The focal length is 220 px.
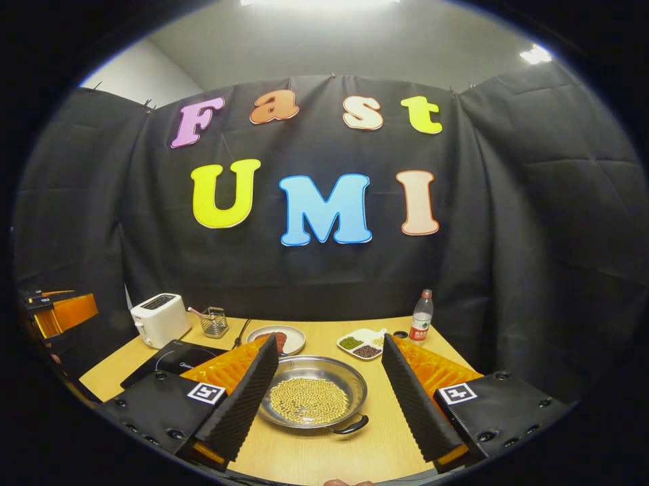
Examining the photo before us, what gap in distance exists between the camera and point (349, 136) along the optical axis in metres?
0.799

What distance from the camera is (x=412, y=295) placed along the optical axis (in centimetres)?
83.8

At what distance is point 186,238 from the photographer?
2.719ft

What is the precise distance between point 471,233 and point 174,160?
142.6 cm

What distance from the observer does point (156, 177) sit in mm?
774

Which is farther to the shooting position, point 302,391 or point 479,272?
point 479,272

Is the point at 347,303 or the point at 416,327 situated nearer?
the point at 416,327

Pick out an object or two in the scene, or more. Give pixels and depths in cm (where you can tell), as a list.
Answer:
- worktop [331,459]
- black handle [352,427]
- pot [314,395]: 39.9 cm

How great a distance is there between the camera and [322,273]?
2.741 feet

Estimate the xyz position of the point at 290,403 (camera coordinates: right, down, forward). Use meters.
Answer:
(-0.084, 0.419, 0.363)

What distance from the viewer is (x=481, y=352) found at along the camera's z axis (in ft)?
2.342

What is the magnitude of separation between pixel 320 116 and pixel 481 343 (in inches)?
55.98

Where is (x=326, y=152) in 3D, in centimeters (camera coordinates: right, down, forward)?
(0.4, -41.2, 80.3)

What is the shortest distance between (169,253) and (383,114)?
121.2cm

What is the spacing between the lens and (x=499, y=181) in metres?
0.686

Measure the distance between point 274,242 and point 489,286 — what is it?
0.976 metres

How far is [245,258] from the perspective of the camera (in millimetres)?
835

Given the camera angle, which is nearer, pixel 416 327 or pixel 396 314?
pixel 416 327
